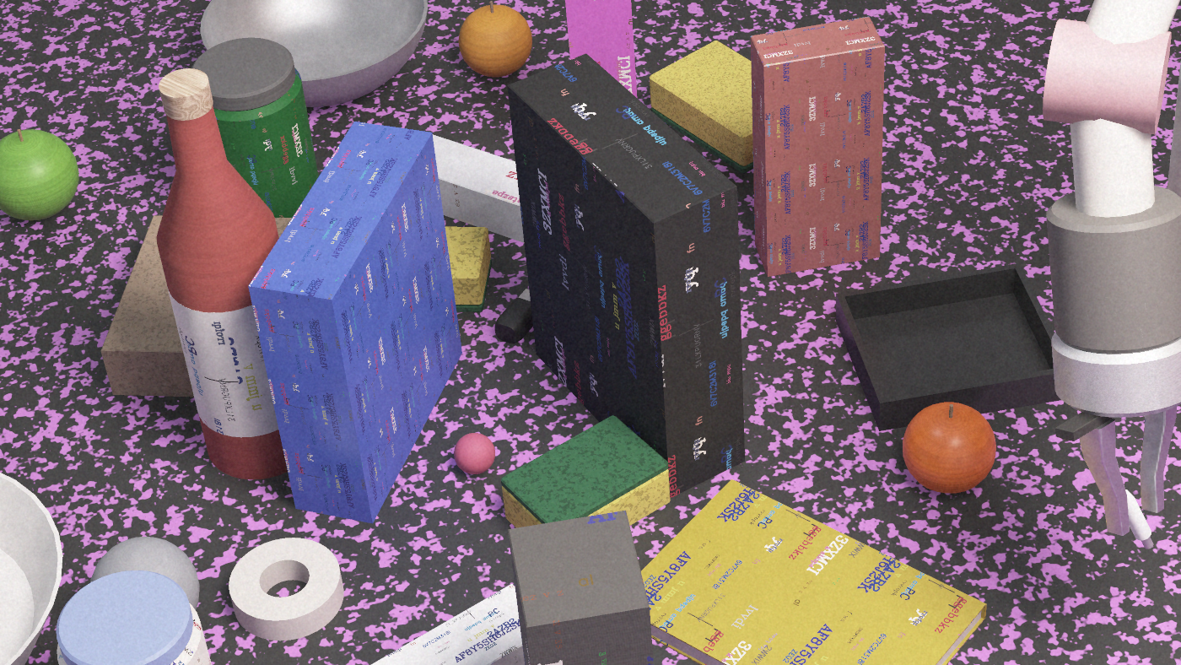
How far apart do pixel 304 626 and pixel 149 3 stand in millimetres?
763

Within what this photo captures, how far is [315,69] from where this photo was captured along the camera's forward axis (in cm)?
192.1

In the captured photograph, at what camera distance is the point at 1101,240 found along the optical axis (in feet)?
3.923

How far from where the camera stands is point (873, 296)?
5.366 feet

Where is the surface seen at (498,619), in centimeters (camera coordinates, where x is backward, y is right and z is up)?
(-141.2, -5.6, -17.4)

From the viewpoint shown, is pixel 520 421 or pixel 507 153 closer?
pixel 520 421

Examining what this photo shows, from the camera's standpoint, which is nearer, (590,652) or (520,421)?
(590,652)

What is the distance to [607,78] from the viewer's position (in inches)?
58.54

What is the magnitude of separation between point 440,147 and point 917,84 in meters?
0.390

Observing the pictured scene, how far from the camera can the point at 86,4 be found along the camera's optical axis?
6.644 ft

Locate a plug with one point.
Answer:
(515, 320)

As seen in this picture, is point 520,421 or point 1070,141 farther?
point 1070,141

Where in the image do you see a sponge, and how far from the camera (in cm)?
(709, 102), 179.5 cm

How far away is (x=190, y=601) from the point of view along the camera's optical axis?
4.720 ft

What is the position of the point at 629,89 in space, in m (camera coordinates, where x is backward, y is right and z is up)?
(-1.715, 0.029, 0.180)

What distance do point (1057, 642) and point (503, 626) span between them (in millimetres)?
339

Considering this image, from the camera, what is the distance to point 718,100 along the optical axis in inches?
70.72

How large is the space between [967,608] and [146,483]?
557 millimetres

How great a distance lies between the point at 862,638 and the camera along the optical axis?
141.2cm
